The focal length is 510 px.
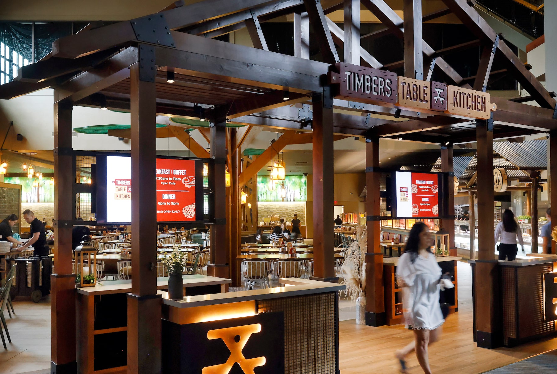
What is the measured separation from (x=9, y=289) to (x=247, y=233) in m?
11.4

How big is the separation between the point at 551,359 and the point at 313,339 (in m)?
3.08

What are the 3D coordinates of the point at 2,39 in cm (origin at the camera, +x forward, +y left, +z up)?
(1416, 749, 400)

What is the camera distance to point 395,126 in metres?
7.41

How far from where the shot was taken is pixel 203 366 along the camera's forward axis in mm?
3826

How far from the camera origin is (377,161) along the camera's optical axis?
805 centimetres

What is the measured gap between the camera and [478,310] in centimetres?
639

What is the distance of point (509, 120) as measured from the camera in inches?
267

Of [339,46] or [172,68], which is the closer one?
[172,68]

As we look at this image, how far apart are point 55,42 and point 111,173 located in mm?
1541

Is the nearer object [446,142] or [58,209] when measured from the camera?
[58,209]

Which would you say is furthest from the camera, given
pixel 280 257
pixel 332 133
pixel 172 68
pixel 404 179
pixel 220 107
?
pixel 280 257

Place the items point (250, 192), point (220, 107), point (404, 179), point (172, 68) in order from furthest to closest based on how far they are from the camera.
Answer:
point (250, 192)
point (404, 179)
point (220, 107)
point (172, 68)

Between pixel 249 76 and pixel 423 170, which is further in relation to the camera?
pixel 423 170

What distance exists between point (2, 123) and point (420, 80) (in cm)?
1222

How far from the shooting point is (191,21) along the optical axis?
4.09 metres

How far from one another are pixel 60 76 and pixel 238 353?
2.97 metres

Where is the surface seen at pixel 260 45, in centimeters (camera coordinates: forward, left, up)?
(486, 17, 133)

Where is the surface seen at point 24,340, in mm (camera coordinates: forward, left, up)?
(6901, 3415, -2064)

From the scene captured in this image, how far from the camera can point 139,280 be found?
378 centimetres

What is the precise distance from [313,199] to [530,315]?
3.62 meters

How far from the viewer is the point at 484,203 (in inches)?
249

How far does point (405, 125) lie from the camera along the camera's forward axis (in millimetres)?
7186
